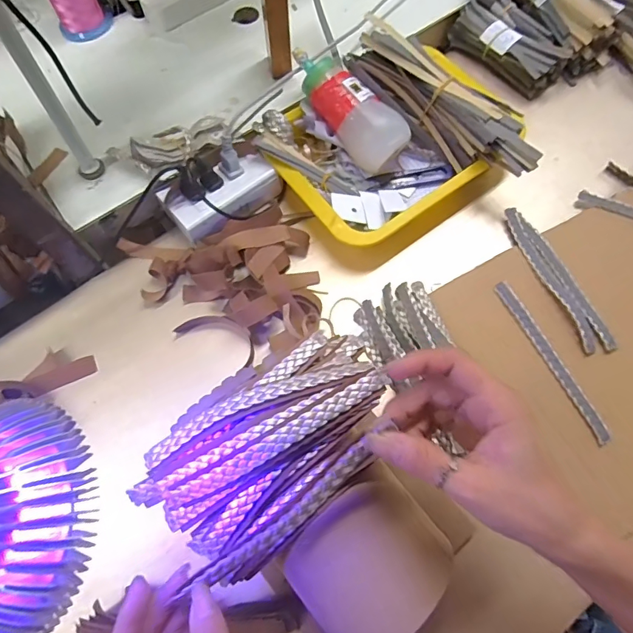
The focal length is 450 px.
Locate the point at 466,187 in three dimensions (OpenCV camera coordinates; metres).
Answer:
(0.168, -0.144, 0.502)

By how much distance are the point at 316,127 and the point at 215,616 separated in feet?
1.52

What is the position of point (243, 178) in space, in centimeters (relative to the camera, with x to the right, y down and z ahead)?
(-8.1, -15.2, 49.5)

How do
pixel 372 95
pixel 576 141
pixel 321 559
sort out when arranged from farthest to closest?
pixel 576 141 → pixel 372 95 → pixel 321 559

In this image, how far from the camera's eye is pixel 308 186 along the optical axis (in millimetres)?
479

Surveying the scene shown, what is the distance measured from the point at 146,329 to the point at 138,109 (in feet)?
0.90

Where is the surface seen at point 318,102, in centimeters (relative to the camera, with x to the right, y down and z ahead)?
(0.2, -23.6, 49.7)

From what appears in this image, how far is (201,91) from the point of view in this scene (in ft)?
1.82

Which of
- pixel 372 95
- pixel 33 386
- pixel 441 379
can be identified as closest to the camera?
pixel 441 379

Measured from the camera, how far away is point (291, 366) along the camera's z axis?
0.33m

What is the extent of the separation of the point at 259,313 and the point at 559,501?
0.941 ft

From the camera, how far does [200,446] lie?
0.30 m

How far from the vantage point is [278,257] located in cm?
48.0

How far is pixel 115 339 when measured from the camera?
46.6 cm

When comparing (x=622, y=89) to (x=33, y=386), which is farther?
(x=622, y=89)

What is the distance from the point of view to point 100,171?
50.5 cm

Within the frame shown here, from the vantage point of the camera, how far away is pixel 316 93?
1.615 feet

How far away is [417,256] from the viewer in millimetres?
490

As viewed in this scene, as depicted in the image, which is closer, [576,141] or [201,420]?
[201,420]

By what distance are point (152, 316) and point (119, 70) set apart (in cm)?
32.2

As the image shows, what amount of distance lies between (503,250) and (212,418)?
359 mm

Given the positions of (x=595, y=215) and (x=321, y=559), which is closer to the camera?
(x=321, y=559)

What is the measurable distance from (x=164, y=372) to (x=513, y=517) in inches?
13.39
